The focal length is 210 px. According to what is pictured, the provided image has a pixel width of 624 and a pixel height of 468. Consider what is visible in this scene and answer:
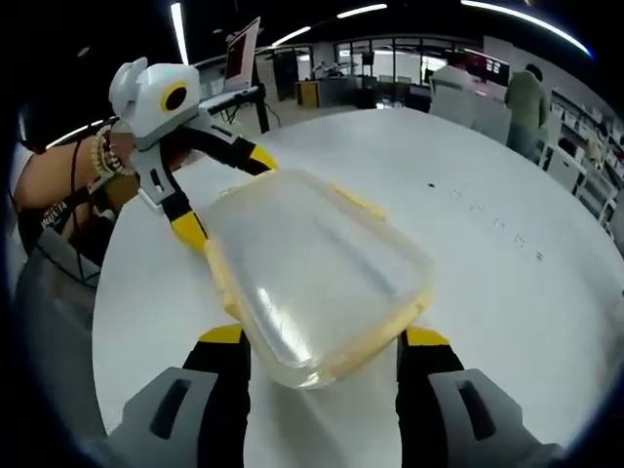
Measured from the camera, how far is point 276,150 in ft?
1.432

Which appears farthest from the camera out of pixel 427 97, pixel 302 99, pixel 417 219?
pixel 302 99

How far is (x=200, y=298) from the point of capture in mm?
183

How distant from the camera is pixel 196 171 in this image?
431 millimetres

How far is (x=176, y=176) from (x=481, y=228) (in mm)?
648

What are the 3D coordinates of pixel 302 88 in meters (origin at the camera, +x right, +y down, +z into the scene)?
(-0.418, -3.547, 3.973)

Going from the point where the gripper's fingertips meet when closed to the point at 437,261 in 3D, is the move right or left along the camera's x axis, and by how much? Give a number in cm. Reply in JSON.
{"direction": "right", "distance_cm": 11.1}

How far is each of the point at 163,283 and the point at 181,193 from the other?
5.31 inches

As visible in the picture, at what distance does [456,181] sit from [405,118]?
1.535 feet

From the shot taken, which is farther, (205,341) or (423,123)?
(423,123)

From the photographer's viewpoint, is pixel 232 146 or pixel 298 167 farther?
pixel 298 167

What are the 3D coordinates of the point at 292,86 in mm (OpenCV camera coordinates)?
(-724, -4005, 4377)

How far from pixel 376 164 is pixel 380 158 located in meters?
0.029

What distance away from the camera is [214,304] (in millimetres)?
178

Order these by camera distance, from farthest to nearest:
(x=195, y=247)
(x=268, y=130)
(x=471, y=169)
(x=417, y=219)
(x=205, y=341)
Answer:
(x=268, y=130)
(x=471, y=169)
(x=417, y=219)
(x=195, y=247)
(x=205, y=341)

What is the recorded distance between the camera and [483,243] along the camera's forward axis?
19.9 cm

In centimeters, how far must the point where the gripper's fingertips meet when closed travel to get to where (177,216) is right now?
14.5

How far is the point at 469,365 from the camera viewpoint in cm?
11.2

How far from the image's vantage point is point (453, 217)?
23.5 cm

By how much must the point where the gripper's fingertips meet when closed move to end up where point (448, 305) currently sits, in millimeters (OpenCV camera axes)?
(105, 7, 28)

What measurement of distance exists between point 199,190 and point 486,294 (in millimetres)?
474

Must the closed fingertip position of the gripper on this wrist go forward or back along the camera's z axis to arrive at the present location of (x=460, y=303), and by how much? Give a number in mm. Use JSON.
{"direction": "forward", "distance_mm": 26}

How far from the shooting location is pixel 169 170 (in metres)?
0.146

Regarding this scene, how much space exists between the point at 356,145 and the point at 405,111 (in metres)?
0.537

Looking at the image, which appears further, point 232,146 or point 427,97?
point 427,97

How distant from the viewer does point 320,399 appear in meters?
0.116

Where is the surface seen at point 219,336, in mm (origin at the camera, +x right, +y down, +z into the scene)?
(-50, 50, 86)
